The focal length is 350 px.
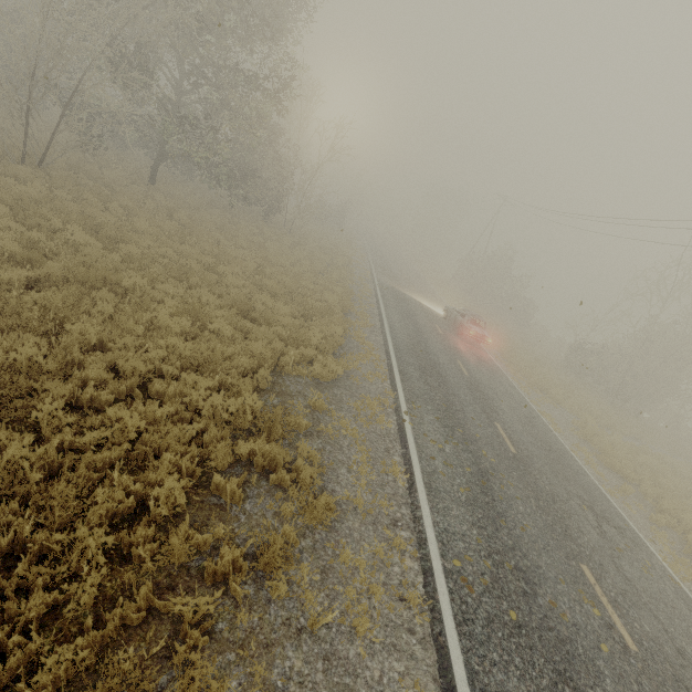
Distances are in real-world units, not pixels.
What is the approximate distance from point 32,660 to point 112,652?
0.64 m

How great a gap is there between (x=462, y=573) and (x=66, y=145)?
18864mm

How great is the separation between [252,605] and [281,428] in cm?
307

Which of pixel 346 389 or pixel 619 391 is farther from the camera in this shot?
pixel 619 391

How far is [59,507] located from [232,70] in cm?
2056

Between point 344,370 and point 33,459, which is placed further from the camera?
point 344,370

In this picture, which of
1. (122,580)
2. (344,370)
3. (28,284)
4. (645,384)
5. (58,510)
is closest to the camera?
(58,510)

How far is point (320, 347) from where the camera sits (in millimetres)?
10656

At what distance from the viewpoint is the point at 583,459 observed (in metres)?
13.4

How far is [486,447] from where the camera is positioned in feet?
32.9

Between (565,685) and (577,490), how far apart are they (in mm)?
6610

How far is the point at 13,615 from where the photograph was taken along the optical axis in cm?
330

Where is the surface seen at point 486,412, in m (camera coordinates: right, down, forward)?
(4.90, 2.33, 12.29)

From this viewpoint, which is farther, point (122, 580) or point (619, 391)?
point (619, 391)

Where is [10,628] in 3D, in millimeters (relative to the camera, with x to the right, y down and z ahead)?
(-3062, 2578, 3221)

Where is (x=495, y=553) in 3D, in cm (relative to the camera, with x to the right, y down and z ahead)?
(276, 382, 651)

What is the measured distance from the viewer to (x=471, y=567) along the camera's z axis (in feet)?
19.7

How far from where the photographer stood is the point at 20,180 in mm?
12043

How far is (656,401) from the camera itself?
23454mm

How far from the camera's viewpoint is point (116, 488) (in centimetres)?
459

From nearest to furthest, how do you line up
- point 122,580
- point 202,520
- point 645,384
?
point 122,580, point 202,520, point 645,384
